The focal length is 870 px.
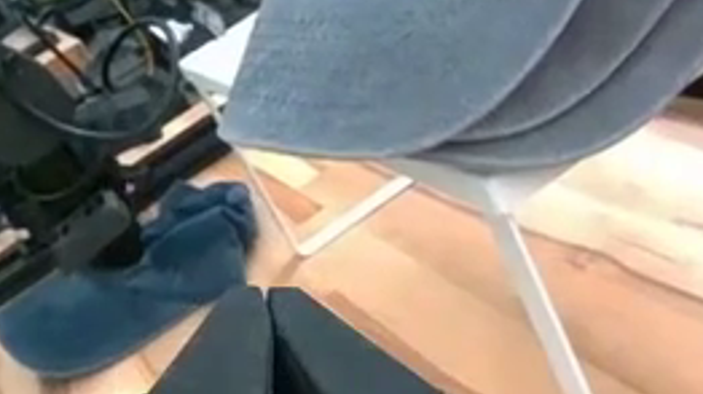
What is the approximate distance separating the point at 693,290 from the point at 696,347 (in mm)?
36

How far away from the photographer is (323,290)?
54.5 cm

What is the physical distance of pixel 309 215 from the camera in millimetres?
635

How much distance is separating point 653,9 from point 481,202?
7.0cm

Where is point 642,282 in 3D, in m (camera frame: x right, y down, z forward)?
(0.133, 0.040, 0.436)

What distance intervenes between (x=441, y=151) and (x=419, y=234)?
0.303 metres

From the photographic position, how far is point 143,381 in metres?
0.545

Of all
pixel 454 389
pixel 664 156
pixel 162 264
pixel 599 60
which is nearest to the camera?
pixel 599 60

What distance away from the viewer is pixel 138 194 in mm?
785

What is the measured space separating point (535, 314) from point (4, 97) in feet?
1.205

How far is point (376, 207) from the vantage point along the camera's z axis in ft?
1.982

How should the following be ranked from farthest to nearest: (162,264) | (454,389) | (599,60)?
(162,264) > (454,389) > (599,60)

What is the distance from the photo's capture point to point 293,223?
637 mm

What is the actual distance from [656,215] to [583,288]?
5.7cm

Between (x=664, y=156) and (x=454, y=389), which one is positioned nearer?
(x=454, y=389)

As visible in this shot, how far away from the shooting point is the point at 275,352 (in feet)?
0.294

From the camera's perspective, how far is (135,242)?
60.6 cm

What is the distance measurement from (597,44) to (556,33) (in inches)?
0.63

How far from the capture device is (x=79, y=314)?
594mm

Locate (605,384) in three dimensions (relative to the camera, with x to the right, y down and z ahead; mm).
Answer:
(105, 80, 393)

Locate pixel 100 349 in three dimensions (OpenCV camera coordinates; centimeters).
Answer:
(-17.5, 10.6, 58.7)

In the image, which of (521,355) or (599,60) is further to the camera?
(521,355)
